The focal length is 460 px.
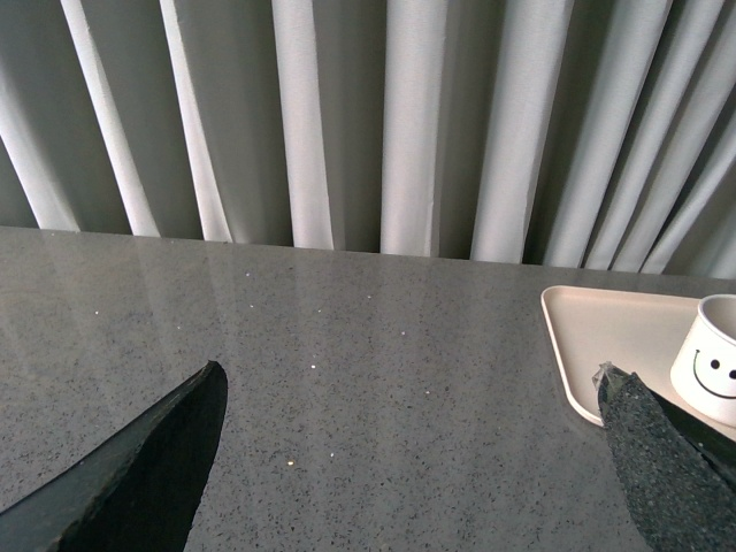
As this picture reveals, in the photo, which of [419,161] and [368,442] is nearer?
[368,442]

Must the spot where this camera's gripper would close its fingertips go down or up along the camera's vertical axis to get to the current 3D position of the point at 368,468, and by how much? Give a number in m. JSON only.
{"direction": "down", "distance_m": 0.124}

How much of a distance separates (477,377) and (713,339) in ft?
0.660

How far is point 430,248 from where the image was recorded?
65.7 cm

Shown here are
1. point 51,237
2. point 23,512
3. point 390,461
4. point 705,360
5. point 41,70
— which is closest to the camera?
point 23,512

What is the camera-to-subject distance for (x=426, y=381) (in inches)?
17.45

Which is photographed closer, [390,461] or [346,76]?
[390,461]

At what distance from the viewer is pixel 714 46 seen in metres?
0.458

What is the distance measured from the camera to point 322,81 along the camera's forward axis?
52.9 centimetres

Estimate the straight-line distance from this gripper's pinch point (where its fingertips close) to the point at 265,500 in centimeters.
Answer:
28.3

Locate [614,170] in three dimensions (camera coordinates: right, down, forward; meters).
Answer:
(0.307, -0.140, 0.565)

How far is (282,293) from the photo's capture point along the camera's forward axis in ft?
1.883

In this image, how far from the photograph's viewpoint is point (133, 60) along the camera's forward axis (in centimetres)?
56.8

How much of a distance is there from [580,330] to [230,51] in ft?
1.719

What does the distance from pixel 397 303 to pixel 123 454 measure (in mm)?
496

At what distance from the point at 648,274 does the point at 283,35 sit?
1.838ft

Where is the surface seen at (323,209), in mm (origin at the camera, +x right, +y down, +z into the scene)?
(-60, -102, 635)

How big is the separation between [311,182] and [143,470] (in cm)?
57.0

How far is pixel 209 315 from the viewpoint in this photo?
531mm

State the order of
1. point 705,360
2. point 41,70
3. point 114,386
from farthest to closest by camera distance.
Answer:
point 41,70
point 114,386
point 705,360

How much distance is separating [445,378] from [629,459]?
0.365 meters

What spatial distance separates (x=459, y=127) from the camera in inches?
22.66

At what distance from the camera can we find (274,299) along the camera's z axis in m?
0.561

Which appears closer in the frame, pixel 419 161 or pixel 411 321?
pixel 411 321

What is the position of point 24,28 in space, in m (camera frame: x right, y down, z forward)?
(-0.430, -0.321, 0.574)

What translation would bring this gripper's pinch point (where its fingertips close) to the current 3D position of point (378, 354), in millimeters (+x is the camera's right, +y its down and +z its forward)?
(4, 52, 374)

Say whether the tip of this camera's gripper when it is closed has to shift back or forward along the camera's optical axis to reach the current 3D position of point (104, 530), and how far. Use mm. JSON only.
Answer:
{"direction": "back", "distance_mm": 40}
